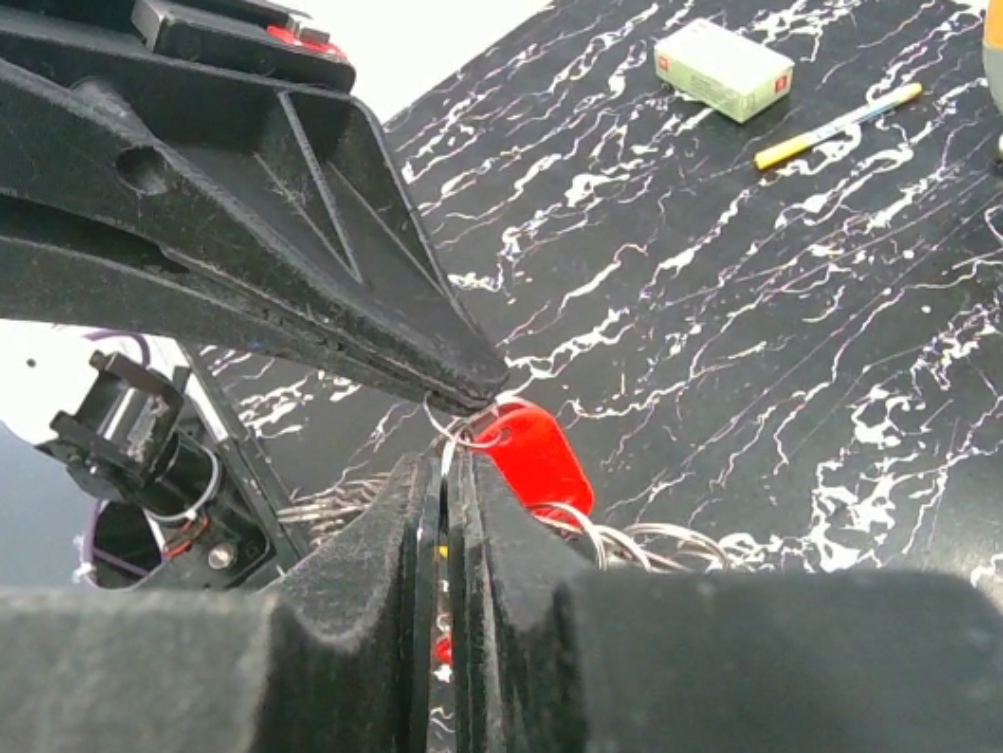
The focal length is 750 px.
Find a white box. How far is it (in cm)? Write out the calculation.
Pixel: (717, 65)
Edge pixels: (705, 103), (738, 37)
Size in the image = √((738 − 705)² + (103 − 37)²) = 74 px
Physical size ≈ 6.2 cm
Distance from the camera = focal length × physical size ÷ size in the image = 750 × 6.2 ÷ 74 = 62.8 cm
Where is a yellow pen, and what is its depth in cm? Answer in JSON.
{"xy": [907, 93], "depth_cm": 59.0}
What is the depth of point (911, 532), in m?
0.415
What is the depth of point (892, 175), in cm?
55.6
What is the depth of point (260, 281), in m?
0.143
